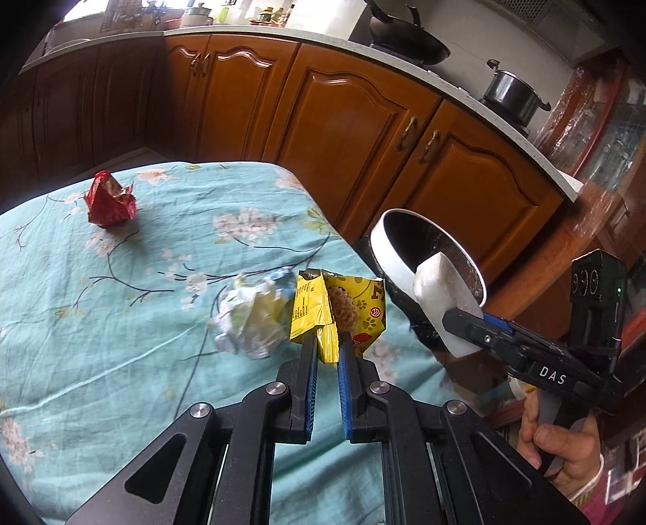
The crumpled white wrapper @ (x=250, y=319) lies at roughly 5.7 inches from the camera.
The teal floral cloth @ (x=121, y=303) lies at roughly 6.3 inches from the camera.
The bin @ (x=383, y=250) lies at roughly 12.0 inches from the camera.
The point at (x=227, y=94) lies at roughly 27.7 inches from the camera.
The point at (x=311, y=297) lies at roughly 5.2 inches from the camera.
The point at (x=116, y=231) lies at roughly 7.8 inches from the camera.
